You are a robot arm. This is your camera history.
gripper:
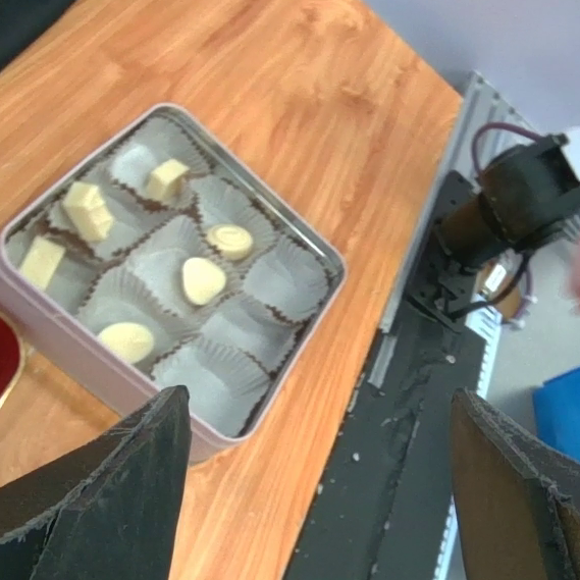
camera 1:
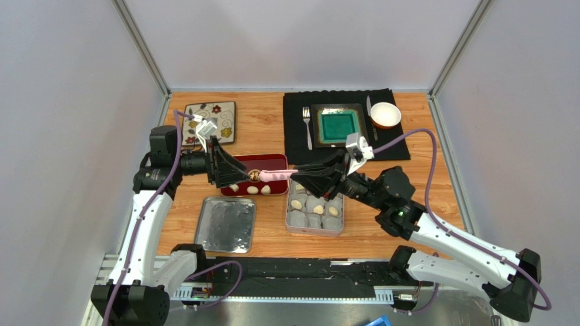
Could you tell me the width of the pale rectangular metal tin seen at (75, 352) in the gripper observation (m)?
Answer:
0.192 m.
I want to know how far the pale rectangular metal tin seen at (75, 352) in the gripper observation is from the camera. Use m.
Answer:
0.376 m.
